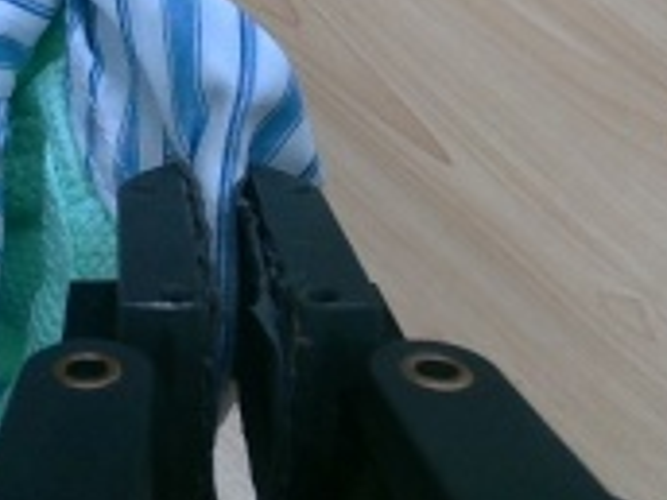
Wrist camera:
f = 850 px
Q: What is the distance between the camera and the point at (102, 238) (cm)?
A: 9.4 cm or so.
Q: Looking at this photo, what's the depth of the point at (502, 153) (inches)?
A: Maybe 12.1 in.
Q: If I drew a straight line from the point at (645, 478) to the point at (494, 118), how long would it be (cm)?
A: Somewhere around 12.2 cm.
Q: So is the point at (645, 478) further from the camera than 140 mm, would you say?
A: yes
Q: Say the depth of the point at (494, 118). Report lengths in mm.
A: The point at (494, 118) sits about 312 mm away.
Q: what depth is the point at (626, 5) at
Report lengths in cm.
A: 35.2 cm, roughly.
